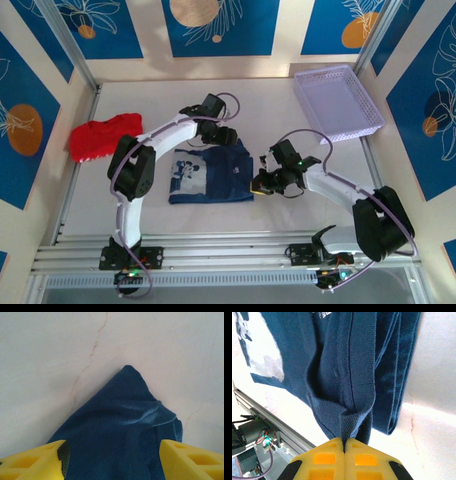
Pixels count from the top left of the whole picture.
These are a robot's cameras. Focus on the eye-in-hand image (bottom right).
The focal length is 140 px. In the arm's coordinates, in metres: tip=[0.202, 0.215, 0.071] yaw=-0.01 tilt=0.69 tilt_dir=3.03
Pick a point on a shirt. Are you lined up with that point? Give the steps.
Shirt: pixel (347, 364)
Where the gripper would land, going straight down: (365, 428)
Error right in the picture ≈ -0.022 m
Error up in the picture ≈ 0.047 m
Picture right, in the arm's axes = (cos(yaw), sin(yaw)) = (cos(-0.01), sin(-0.01)) = (1.000, -0.010)
Picture up, in the arm's axes = (-sin(yaw), cos(yaw)) = (0.010, 1.000)
Move = error right × picture right + error up × picture up = -0.022 × (1.000, -0.010) + 0.047 × (0.010, 1.000) = (-0.022, 0.047) m
New position = tip + move = (0.202, 0.215) + (-0.022, 0.047) = (0.180, 0.262) m
Distance to move = √((-0.022)² + 0.047²) = 0.052 m
Lined up (within 0.02 m)? 0.052 ≥ 0.02, so no
